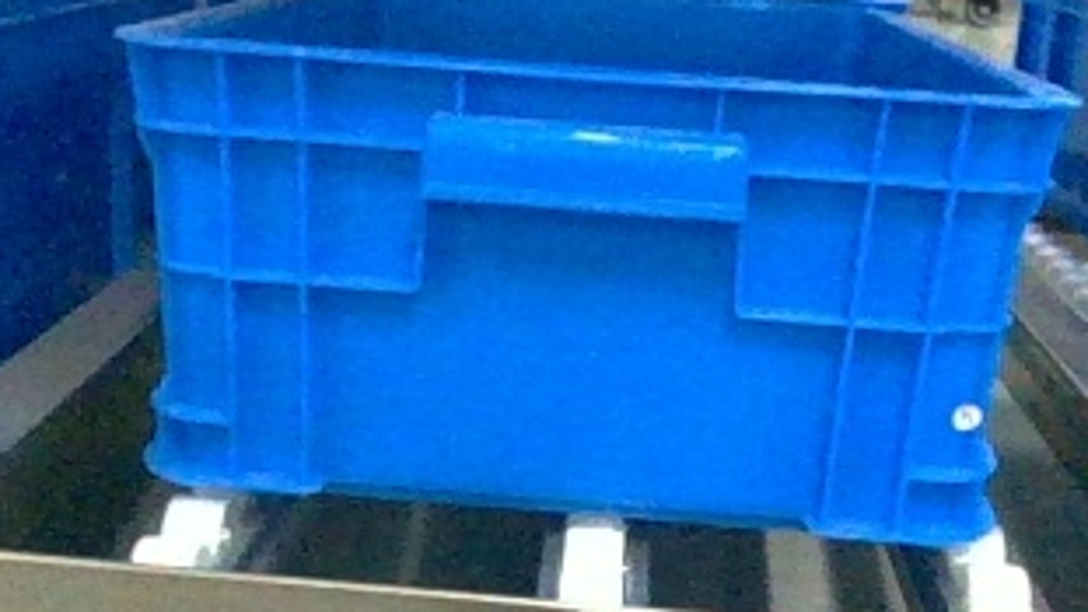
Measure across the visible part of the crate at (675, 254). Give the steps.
True size ≈ 28.8 cm
Endpoints: (159, 214), (1013, 281)
Size in the image = sqrt((1013 - 159)^2 + (281 - 214)^2) = 857 px
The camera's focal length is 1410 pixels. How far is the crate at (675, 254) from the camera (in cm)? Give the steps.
Depth = focal length * true size / size in the image = 1410 * 28.8 / 857 = 47.4 cm
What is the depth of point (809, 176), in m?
0.449
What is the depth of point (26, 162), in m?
0.587
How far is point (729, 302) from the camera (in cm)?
47.4
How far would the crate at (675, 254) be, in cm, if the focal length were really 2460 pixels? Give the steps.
Depth = focal length * true size / size in the image = 2460 * 28.8 / 857 = 82.7 cm
